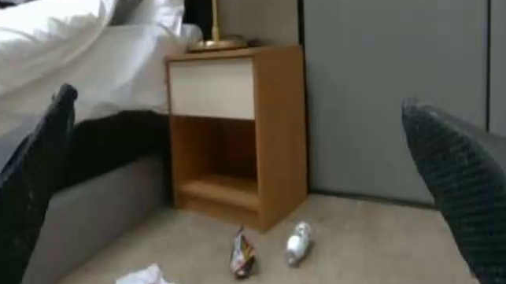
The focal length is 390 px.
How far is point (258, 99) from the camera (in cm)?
115.2
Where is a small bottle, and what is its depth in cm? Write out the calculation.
Pixel: (298, 243)
Opposite edges: (288, 265), (309, 224)
Apparent size = √((309 − 288)² + (265 − 224)²) = 46 px
Actual size ≈ 11.7 cm
Distance = focal length × actual size / apparent size = 390 × 11.7 / 46 = 99.2 cm
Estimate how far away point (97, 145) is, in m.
1.169
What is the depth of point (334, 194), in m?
1.415
